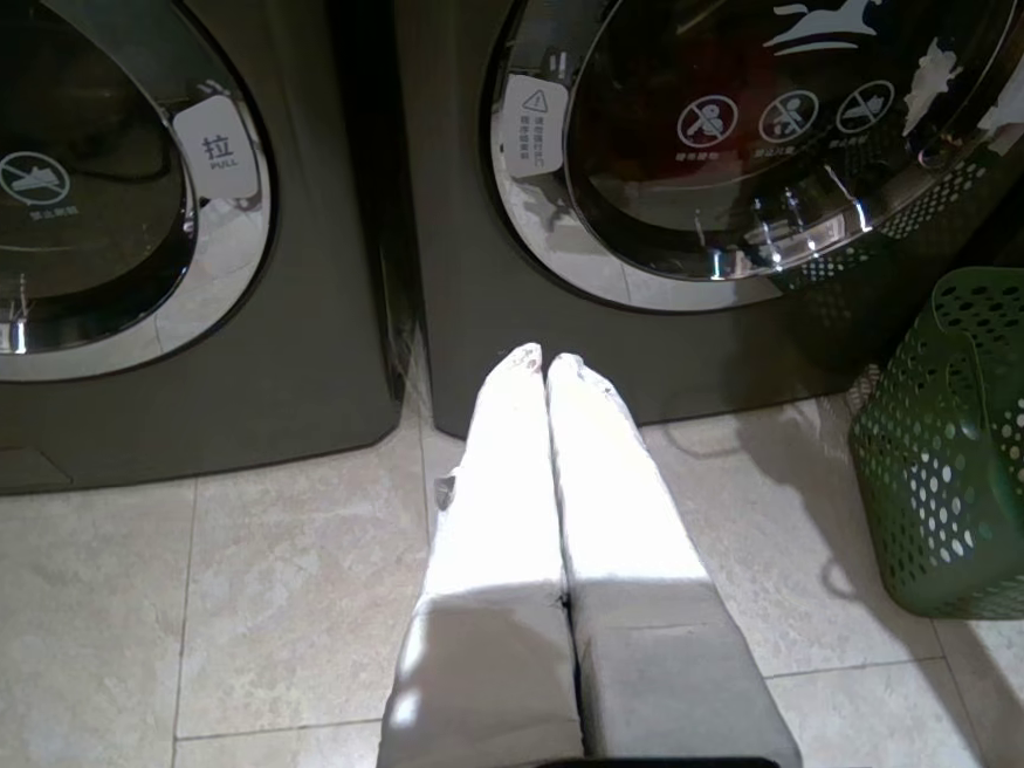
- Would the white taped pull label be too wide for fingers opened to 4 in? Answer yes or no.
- No
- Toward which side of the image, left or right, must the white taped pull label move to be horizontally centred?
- Right
